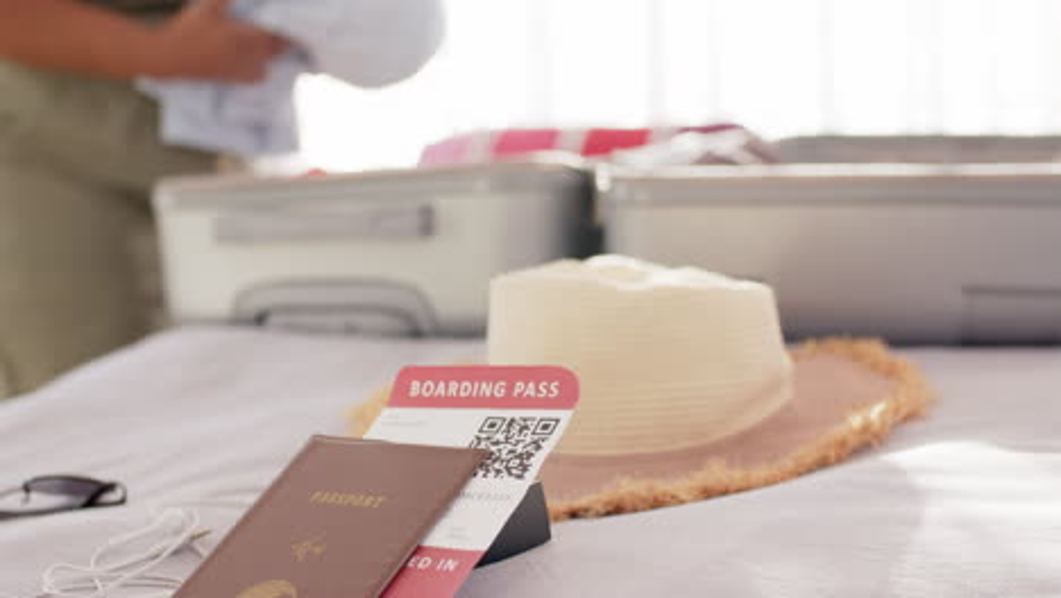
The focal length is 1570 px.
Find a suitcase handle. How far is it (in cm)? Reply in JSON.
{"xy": [325, 225], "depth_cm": 153.2}
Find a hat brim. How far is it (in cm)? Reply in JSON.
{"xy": [751, 456], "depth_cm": 108.0}
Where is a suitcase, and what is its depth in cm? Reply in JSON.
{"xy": [363, 243], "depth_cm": 152.9}
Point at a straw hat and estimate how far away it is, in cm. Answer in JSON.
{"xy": [688, 383], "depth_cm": 109.4}
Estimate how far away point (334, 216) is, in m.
1.53
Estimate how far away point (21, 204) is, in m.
1.84
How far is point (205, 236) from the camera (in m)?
1.61
